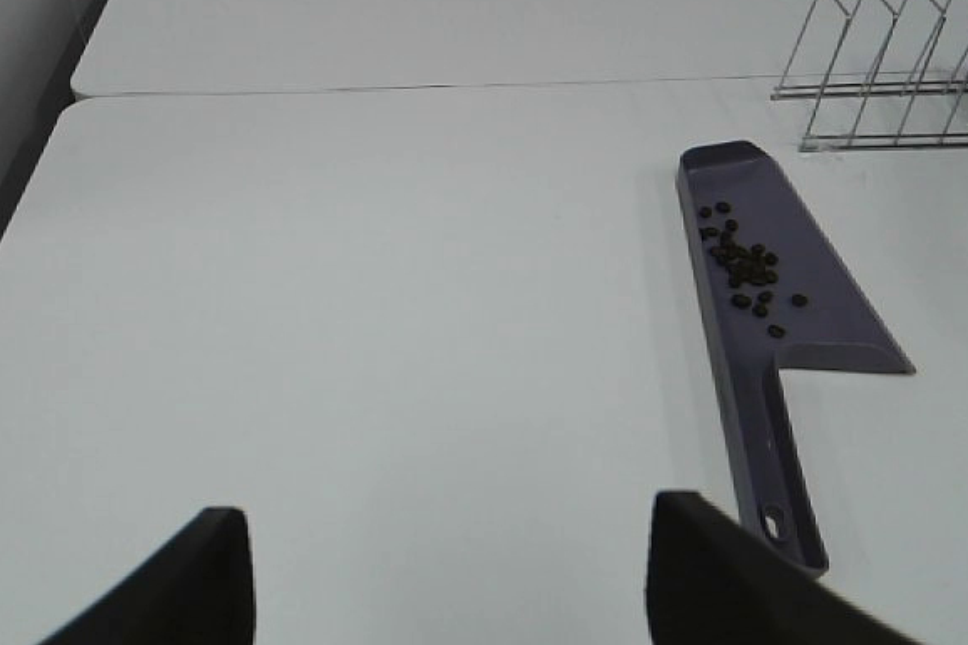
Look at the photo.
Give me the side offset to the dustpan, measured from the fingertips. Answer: Best guess: 216mm to the right.
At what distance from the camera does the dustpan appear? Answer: Estimated at 469mm.
